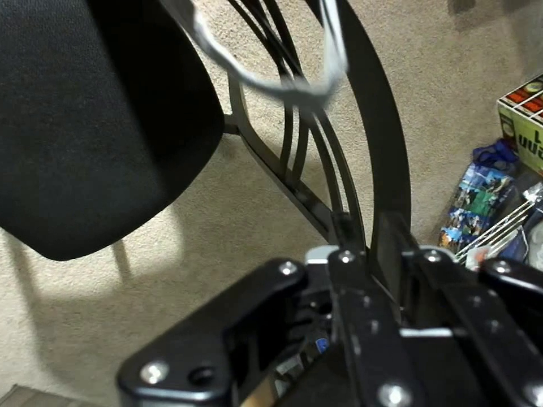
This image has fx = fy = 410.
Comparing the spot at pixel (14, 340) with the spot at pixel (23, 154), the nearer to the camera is the spot at pixel (23, 154).
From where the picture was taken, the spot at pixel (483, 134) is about 146 centimeters away.
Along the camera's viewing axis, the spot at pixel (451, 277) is 11 centimeters out.
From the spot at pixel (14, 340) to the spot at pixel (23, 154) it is 113 centimeters.
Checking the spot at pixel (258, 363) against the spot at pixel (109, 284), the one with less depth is the spot at pixel (258, 363).
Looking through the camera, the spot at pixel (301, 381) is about 8 centimeters away.
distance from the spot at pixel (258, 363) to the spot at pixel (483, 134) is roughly 159 centimeters
